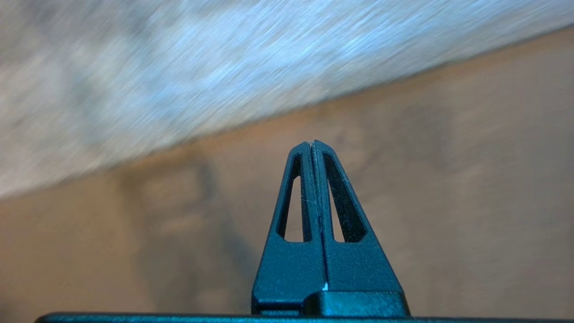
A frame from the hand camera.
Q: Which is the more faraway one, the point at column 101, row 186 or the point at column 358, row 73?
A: point at column 101, row 186
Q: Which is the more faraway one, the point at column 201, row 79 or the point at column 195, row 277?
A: point at column 195, row 277
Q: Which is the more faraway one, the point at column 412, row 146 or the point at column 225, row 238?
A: point at column 225, row 238
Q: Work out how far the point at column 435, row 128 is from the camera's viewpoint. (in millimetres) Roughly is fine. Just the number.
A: 296
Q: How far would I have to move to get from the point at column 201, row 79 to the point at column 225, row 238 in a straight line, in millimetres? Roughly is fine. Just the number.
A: 197
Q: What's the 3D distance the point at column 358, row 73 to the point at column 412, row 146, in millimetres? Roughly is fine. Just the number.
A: 98
